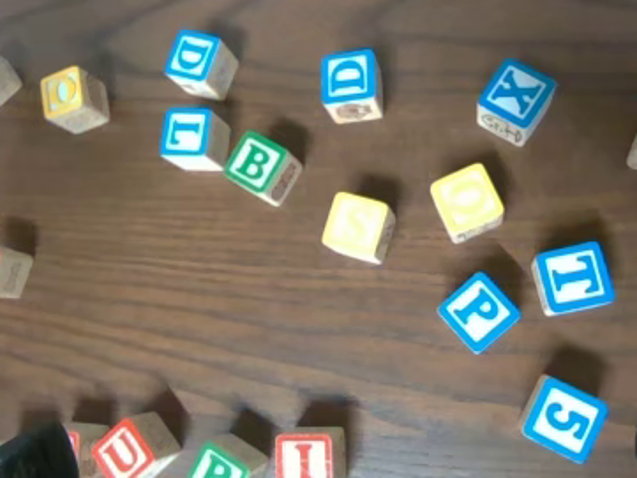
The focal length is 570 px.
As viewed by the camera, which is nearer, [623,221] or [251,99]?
[623,221]

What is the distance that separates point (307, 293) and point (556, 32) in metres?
0.209

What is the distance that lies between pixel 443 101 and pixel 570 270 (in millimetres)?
126

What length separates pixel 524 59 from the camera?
32.7cm

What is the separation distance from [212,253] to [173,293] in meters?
0.036

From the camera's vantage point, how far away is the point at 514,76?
296mm

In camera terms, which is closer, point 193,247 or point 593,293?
point 593,293

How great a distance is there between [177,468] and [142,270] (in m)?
0.124

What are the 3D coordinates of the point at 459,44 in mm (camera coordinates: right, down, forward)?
(85, -116, 340)

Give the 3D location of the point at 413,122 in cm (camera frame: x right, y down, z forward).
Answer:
(5.7, -6.9, 33.9)

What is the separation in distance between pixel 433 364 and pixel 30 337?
0.266 m

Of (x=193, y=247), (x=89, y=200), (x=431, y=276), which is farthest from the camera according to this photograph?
(x=89, y=200)

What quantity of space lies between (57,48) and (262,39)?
0.530 feet

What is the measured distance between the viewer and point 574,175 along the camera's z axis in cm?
30.8

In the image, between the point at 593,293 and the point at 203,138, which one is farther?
the point at 203,138

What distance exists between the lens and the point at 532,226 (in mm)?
310

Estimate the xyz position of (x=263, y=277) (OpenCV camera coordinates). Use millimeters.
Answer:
(-33, 24, 348)

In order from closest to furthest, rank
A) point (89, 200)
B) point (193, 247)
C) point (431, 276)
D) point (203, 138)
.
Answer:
point (431, 276), point (203, 138), point (193, 247), point (89, 200)

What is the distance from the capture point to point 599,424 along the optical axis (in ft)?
0.841

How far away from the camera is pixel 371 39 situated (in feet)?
1.169

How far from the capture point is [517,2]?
13.17 inches

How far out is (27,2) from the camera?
0.442 m

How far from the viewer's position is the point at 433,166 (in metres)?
0.331
